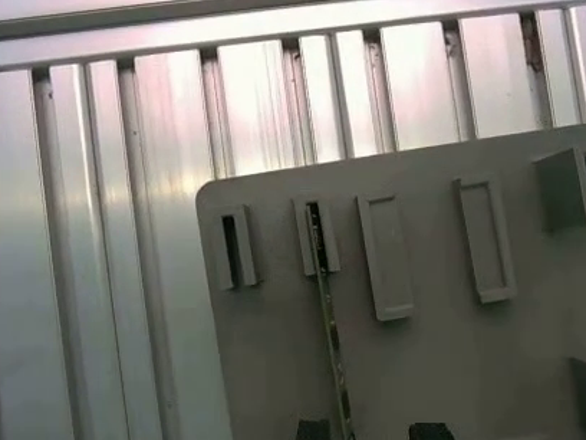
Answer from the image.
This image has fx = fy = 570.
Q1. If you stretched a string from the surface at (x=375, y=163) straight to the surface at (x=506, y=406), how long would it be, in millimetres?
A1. Roughly 129 millimeters

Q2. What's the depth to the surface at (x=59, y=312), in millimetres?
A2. Roughly 273 millimeters

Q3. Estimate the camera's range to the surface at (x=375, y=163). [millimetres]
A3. Roughly 266 millimeters

